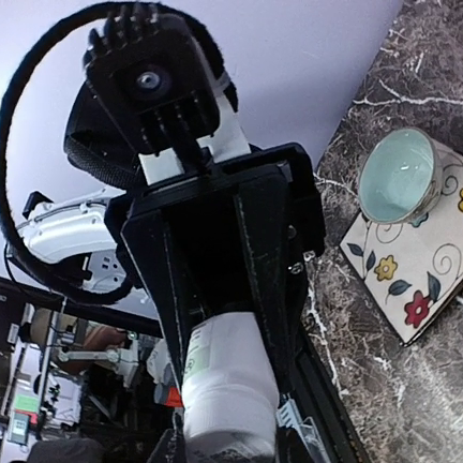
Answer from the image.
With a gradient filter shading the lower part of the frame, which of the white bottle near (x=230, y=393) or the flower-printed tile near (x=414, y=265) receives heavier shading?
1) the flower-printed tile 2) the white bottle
2) the white bottle
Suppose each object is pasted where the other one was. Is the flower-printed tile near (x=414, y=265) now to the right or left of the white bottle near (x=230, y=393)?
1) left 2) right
1) left
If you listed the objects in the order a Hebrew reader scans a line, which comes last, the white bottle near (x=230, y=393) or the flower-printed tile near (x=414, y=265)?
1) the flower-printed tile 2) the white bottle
2) the white bottle
